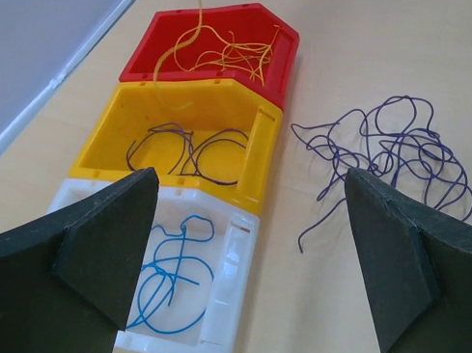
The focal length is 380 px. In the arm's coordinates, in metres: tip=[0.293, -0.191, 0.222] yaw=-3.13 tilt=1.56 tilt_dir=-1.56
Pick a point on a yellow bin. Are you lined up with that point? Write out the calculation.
Yellow bin: pixel (208, 108)
Going straight down, the gripper lands at: (325, 305)
Offset right in the image ≈ -0.097 m
Offset up in the image ≈ 0.190 m
Image right, in the arm's axes = (cos(yaw), sin(yaw)) = (cos(-3.13), sin(-3.13)) = (-1.000, -0.012)
Image up, in the arm's axes = (-sin(yaw), cos(yaw)) = (0.012, -1.000)
Move = offset right × image right + offset up × image up = -0.097 × (-1.000, -0.012) + 0.190 × (0.012, -1.000) = (0.099, -0.189) m
Goal = tip + move = (0.293, -0.191) + (0.099, -0.189) = (0.392, -0.380) m
Length of the move = √(0.099² + (-0.189)²) = 0.213 m
Lined up (within 0.02 m)? 0.213 ≥ 0.02, so no
